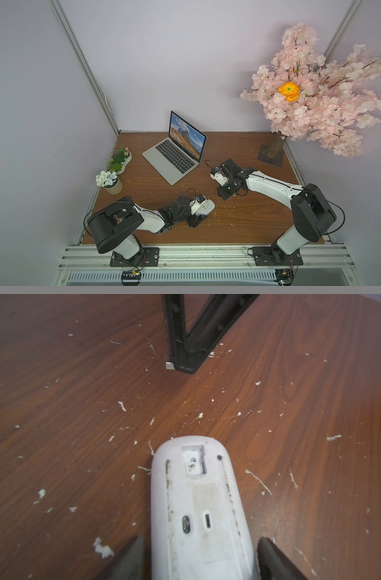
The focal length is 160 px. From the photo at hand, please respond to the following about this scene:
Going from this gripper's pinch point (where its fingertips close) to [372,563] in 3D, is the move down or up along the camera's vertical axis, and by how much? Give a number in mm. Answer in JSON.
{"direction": "down", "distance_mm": 27}

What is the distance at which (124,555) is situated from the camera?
0.07 metres

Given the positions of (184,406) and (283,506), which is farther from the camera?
(184,406)

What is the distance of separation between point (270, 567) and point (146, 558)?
0.07 m

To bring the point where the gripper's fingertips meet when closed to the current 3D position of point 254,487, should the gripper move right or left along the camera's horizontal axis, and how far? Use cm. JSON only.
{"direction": "right", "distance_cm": 4.6}

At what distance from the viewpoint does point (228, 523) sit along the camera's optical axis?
87mm

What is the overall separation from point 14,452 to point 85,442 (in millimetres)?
47

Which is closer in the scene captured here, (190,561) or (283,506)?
(190,561)

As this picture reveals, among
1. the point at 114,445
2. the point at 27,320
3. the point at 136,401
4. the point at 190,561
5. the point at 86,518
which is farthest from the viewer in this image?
the point at 27,320

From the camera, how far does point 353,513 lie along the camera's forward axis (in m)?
0.12

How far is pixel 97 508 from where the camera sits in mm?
108

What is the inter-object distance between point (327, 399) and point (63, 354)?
288 mm

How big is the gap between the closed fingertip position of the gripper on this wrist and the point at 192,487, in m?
0.03

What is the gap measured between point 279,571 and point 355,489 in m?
0.12

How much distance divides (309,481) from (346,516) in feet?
0.12

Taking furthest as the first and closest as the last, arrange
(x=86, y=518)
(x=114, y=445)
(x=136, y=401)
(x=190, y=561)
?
(x=136, y=401)
(x=114, y=445)
(x=86, y=518)
(x=190, y=561)

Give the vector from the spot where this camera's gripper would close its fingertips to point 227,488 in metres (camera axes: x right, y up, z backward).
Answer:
(0.018, 0.026, -0.007)

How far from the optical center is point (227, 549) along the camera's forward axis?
79 millimetres

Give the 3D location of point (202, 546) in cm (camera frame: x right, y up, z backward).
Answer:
(0.6, -5.3, -8.0)

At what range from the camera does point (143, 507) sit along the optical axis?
4.32 inches

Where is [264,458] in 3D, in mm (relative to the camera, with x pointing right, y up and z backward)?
(66, -18, -136)

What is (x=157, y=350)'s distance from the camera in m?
0.20

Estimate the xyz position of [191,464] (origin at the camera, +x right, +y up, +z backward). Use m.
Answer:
(0.001, -0.018, -0.109)

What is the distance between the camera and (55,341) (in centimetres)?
18.8

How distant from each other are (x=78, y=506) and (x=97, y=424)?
6.2cm

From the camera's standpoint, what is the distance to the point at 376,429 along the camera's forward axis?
0.523 ft

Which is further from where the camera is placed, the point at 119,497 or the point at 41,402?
the point at 41,402
